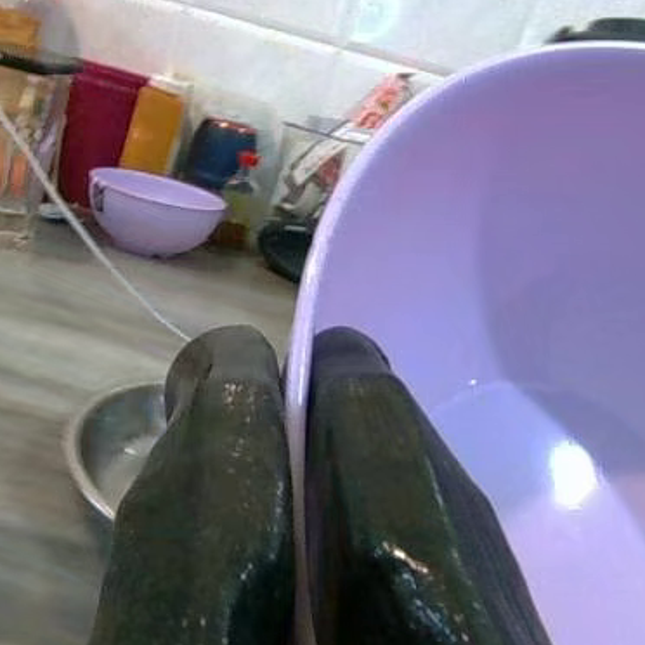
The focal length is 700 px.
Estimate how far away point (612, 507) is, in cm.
14.2
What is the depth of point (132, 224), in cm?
67.0
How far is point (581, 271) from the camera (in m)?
0.139
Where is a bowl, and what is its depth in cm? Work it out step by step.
Position in the image: (155, 215)
Edge pixels: (91, 202), (212, 230)
Apparent span = sqrt((212 - 91)^2 + (230 - 202)^2) = 124 px
True span ≈ 12.1 cm
Distance = focal length * true span / apparent span = 700 * 12.1 / 124 = 68.3 cm
